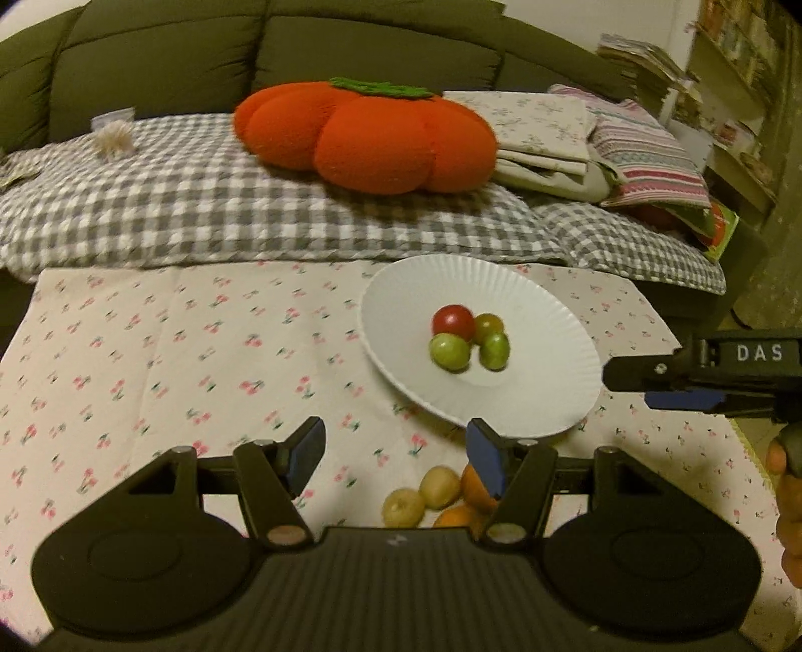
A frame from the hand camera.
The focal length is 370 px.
the green fruit at (449, 351), width
Round it.
~4 centimeters
What is the depth value of the cherry-print cloth at (121, 365)? Round it.
~25 centimeters
What is the depth value of the plush orange-red pumpkin cushion at (374, 143)? Round it.
~35 centimeters
Distance of the green fruit at (449, 351) from the lens? Round it.
~29 centimeters
